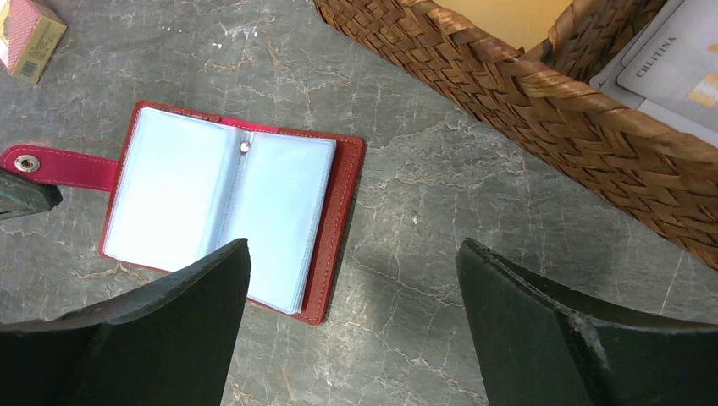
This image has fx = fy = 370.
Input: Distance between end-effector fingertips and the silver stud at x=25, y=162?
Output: around 190 mm
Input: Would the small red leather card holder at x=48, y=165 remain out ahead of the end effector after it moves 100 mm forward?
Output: no
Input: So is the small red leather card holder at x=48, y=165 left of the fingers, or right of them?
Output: left
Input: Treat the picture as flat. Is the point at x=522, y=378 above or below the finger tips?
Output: below
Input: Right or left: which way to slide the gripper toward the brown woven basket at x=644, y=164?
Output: right
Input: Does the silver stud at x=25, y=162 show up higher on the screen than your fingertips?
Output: yes
